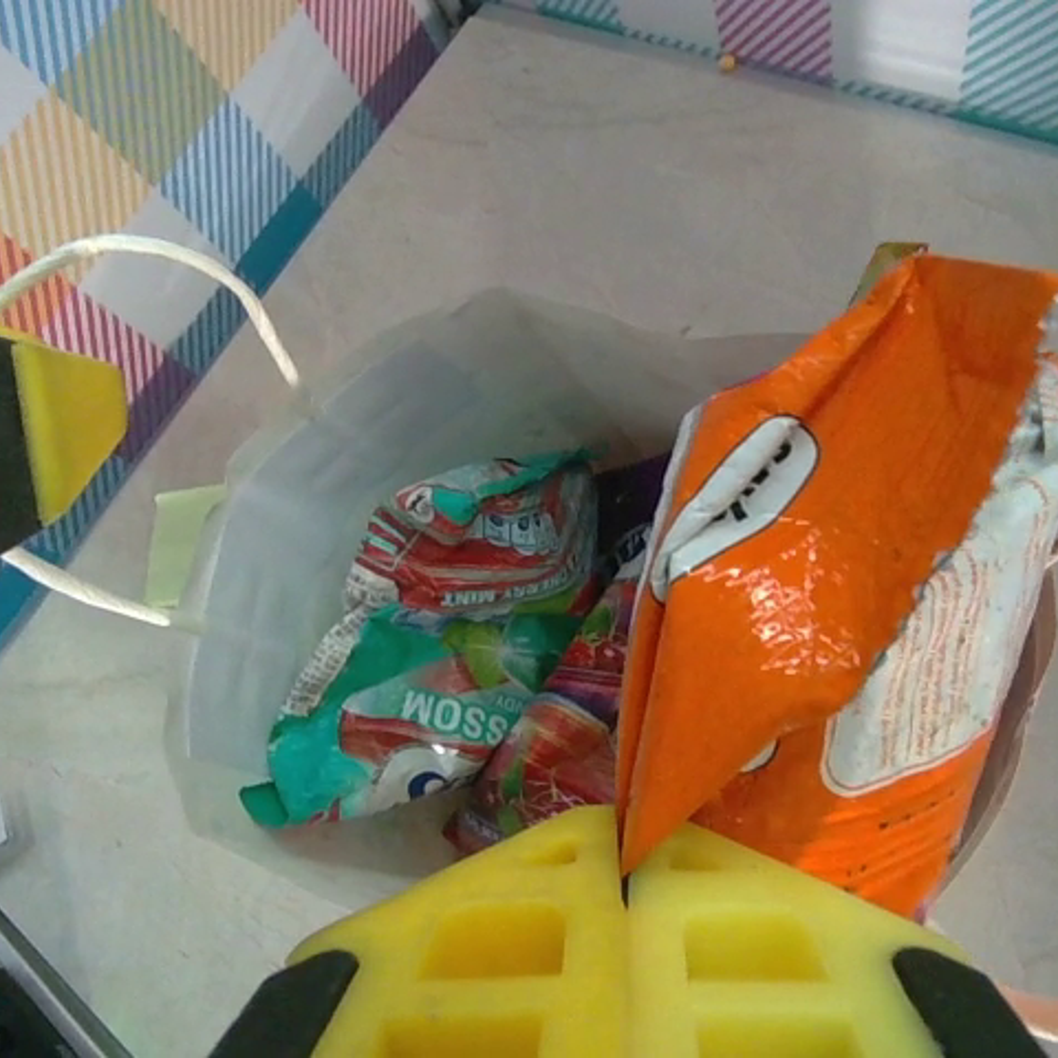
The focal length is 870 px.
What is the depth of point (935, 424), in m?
0.083
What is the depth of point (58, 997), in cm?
48.9
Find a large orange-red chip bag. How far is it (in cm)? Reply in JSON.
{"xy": [827, 479], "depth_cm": 8.0}
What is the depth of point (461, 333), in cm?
25.5
